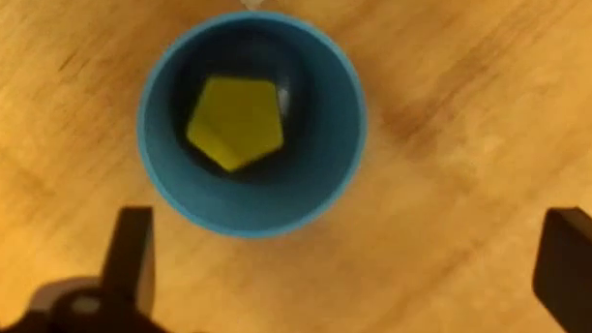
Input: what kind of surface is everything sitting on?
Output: a light wooden surface
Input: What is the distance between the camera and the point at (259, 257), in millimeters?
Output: Approximately 335 millimetres.
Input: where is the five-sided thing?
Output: inside the blue cup
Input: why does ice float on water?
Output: ice floats because it's less dense than liquid water.
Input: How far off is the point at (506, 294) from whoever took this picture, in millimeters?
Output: The camera is 351 millimetres from the point at (506, 294).
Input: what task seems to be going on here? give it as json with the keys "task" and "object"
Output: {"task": "putting a block into a cup or taking it out", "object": "yellow block"}
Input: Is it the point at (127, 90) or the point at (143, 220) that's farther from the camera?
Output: The point at (127, 90), by depth.
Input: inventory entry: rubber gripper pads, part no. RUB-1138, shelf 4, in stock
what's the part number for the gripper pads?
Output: the part number is RUB-1138.
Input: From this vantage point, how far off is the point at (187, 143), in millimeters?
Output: About 305 millimetres.
